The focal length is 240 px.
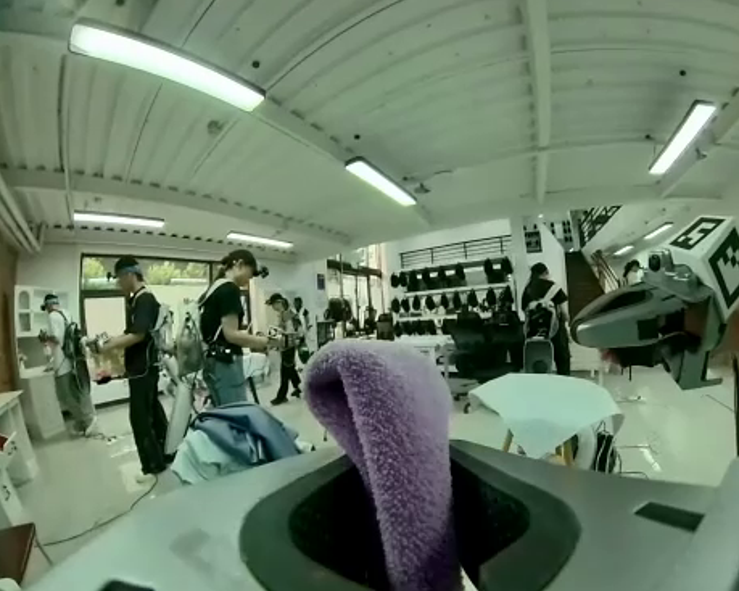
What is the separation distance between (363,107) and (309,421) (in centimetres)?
309.5

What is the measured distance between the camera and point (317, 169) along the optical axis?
9.116ft

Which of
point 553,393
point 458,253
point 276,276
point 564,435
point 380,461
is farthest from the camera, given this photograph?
point 276,276

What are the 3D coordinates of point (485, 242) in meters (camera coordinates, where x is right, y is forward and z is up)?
(1.938, 3.832, 0.939)

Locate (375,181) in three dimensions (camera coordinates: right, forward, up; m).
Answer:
(0.048, 2.409, 1.171)

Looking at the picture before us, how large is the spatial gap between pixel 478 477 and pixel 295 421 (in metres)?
2.892

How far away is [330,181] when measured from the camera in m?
3.042

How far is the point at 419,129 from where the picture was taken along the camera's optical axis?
2.137m

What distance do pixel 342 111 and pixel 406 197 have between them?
1.209 metres

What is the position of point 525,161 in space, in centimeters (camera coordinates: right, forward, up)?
(181.0, 241.8, 166.7)

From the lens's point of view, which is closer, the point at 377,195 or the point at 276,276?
the point at 377,195

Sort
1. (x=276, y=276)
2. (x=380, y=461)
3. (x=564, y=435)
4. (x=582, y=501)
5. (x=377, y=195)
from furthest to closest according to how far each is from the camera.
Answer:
(x=276, y=276), (x=377, y=195), (x=564, y=435), (x=380, y=461), (x=582, y=501)

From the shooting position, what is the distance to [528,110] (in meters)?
1.670

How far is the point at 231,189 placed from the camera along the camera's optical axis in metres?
2.930

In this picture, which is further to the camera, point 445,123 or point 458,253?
point 458,253

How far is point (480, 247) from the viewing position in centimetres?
387.8

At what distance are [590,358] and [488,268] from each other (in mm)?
1832

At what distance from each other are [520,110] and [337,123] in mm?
1661

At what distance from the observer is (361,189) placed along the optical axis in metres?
3.277

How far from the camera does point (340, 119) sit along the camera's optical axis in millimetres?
2003

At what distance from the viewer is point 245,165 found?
249.7cm

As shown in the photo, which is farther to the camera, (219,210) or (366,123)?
(219,210)

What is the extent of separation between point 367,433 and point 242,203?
400.4cm
